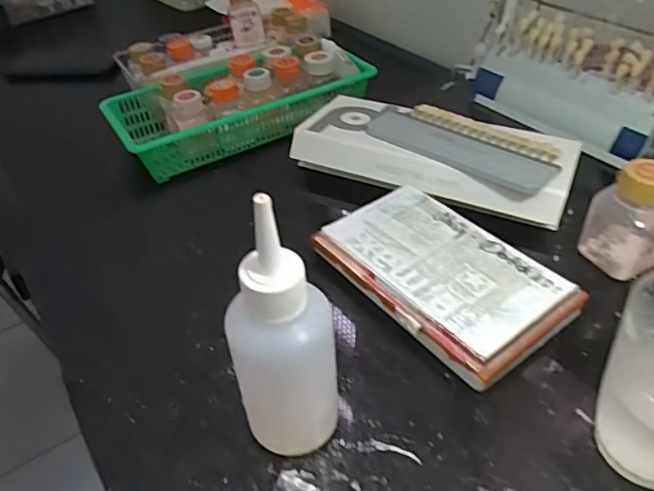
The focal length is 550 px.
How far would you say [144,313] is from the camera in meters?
0.36

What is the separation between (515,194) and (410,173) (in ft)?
0.26

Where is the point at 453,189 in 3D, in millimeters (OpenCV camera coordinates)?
(94, -42, 411)

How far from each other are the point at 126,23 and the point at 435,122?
866 millimetres

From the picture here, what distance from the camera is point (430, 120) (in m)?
0.46

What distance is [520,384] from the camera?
1.003 feet

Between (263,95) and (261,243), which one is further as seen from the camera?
(263,95)

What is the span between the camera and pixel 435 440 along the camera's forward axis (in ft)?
0.93

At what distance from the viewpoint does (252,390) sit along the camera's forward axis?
25.3cm

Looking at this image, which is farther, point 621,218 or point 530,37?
point 530,37

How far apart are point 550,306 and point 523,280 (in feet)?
0.08

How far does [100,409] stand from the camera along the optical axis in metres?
0.31

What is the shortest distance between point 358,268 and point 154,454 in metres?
0.16

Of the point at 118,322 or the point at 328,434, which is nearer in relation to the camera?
the point at 328,434

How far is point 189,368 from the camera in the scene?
325 millimetres

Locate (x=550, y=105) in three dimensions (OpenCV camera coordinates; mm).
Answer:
(203, -127, 499)

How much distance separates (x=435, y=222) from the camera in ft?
1.25

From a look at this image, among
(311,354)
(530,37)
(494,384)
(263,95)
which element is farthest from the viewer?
(263,95)

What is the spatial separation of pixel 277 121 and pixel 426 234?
312 millimetres

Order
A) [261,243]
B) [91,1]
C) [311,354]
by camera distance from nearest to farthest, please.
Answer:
[261,243], [311,354], [91,1]

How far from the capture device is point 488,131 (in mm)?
444

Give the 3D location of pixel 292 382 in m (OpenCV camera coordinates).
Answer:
(-0.015, 0.061, 0.244)

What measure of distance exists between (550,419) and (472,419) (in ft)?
0.13
